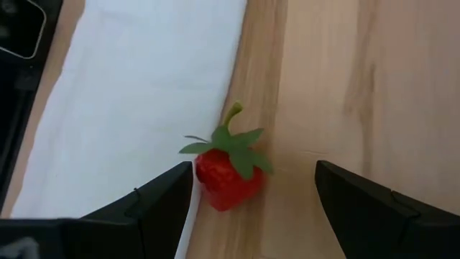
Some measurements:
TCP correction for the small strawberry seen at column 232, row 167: Left: 0.010 m, up: 0.004 m
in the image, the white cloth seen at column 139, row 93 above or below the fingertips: Above
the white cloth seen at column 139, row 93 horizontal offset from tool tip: Left: 0.068 m
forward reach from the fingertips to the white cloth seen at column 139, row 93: 0.047 m
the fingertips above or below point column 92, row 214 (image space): Above
